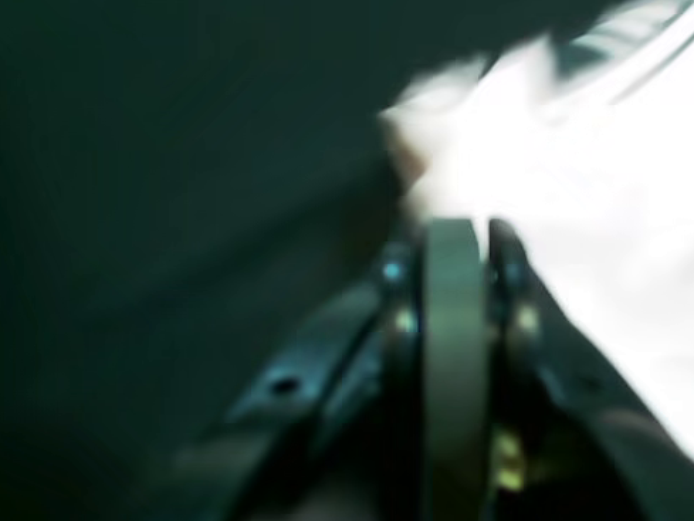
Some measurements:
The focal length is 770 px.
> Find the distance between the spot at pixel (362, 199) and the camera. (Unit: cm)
24 cm
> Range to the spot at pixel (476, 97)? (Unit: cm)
24 cm
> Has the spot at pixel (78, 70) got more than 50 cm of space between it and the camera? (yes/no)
No
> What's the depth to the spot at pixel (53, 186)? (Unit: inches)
11 in
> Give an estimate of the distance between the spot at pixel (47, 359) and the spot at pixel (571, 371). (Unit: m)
0.21 m
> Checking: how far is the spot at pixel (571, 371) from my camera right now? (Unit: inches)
3 in
